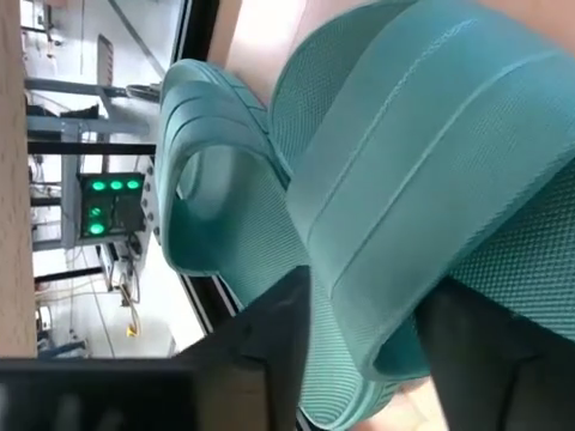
Of pixel 17,395 and pixel 278,400, the one nearer the lens is pixel 17,395.
The additional distance from the camera to pixel 468,406, beyond pixel 60,364, is 2.6 cm.
Out of pixel 249,199 and pixel 331,149, closest to the camera is pixel 331,149.
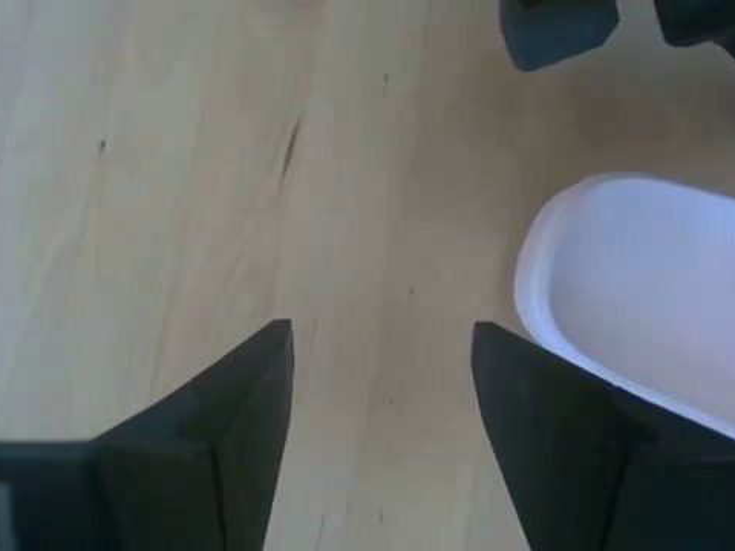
Of pixel 282,409 and pixel 328,368, the one nearer the lens is pixel 282,409.
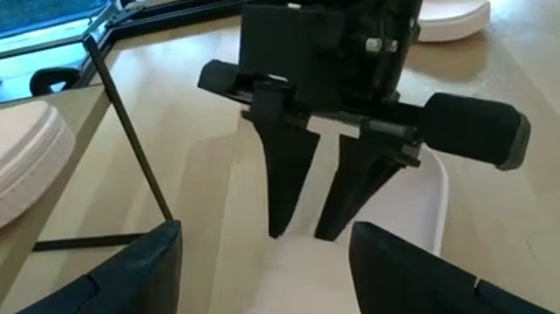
Of pixel 21,7 and pixel 17,115, the one nearer the lens is pixel 17,115.
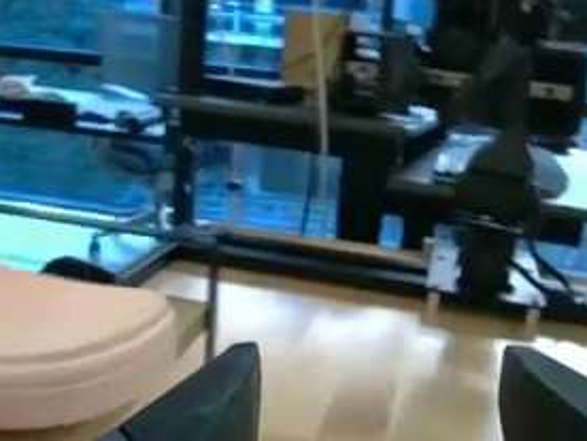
Of pixel 47,162 and pixel 132,131, the one nearer the lens is pixel 132,131.
